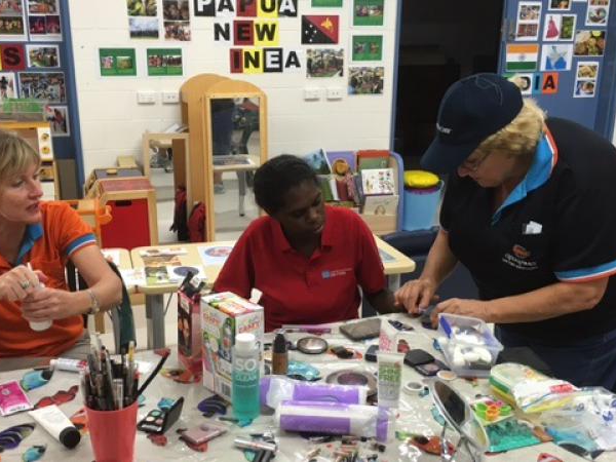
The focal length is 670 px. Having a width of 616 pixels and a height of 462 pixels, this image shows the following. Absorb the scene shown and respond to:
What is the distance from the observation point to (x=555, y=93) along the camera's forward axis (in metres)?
5.47

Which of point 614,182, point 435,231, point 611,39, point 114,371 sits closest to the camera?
point 114,371

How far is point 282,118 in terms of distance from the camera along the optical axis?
16.0 feet

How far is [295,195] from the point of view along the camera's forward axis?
1.90 m

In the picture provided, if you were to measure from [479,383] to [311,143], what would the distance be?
3628mm

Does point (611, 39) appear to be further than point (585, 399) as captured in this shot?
Yes

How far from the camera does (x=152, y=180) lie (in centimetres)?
483

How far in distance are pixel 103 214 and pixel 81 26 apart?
155 centimetres

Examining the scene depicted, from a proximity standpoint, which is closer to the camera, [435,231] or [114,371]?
[114,371]

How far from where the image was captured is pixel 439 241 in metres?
2.09

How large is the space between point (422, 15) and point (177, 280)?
4962 millimetres

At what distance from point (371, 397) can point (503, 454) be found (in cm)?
29

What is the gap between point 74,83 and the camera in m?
4.41

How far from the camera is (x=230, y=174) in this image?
4.79m

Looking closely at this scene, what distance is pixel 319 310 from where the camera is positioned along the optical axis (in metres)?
2.00

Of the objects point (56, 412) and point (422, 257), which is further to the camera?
point (422, 257)

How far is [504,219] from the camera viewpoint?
5.82ft

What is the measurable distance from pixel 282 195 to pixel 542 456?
0.97m

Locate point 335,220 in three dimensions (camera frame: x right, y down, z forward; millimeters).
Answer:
(83, -33, 2062)

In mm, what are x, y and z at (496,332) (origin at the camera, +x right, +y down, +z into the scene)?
(588, 316, 2108)

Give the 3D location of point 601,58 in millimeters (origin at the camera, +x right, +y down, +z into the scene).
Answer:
(2377, -1405, 5514)

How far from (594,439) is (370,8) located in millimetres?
4012

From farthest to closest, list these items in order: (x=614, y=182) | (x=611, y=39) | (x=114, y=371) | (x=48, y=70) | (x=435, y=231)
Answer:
(x=611, y=39), (x=48, y=70), (x=435, y=231), (x=614, y=182), (x=114, y=371)
